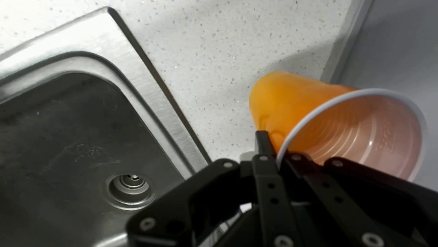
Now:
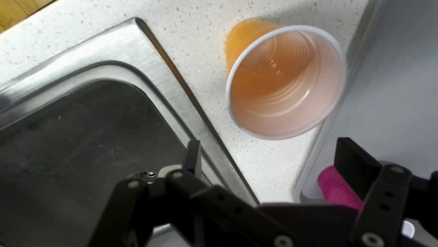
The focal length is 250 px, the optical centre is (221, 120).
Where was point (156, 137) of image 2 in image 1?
[139, 138]
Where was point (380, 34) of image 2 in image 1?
[365, 37]
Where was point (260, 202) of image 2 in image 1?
[242, 210]
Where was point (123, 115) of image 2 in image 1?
[104, 113]
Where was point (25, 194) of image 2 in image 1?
[0, 192]
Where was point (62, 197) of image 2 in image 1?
[39, 197]
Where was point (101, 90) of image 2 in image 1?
[82, 86]
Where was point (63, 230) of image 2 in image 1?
[40, 232]
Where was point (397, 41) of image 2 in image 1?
[384, 45]
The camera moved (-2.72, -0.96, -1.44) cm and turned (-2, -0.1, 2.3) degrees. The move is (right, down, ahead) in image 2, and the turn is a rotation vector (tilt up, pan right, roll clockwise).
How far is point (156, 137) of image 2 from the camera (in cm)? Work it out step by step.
In image 1: (139, 138)
Lens distortion: small
With the camera's turn undone = (139, 138) rotated by (2, 0.1, -2.3) degrees = (140, 132)
Parallax in x = 140 - 156 = -16 px
Pixels from centre = 140 - 221 = -81 px
Depth = (focal length * move right - pixels from centre * move ahead) / parallax = (250 * (-2.72) - (-81) * (-1.44)) / (-16) = (-680 - 116.64) / (-16) = -796.64 / (-16) = 49.8 cm
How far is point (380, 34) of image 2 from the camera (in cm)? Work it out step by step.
In image 1: (365, 37)
Lens distortion: small
With the camera's turn undone = (365, 37) rotated by (2, 0.1, -2.3) degrees = (364, 21)
Parallax in x = 364 - 380 = -16 px
Pixels from centre = 364 - 221 = 143 px
Depth = (focal length * move right - pixels from centre * move ahead) / parallax = (250 * (-2.72) - 143 * (-1.44)) / (-16) = (-680 - (-205.92)) / (-16) = -474.08 / (-16) = 29.6 cm
